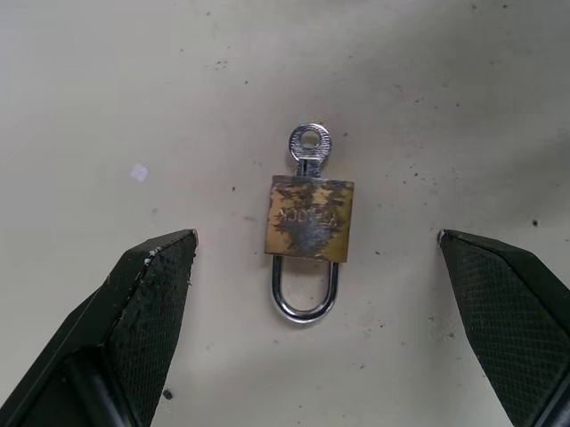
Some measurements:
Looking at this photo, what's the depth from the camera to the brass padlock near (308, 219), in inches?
The depth is 4 in.
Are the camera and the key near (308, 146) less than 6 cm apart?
no
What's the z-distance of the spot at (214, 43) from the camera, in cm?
The depth is 11 cm.
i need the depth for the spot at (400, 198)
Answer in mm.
Estimated at 104 mm.
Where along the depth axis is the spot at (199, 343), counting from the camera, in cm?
I'd estimate 11 cm.
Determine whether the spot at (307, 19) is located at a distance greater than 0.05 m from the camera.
yes
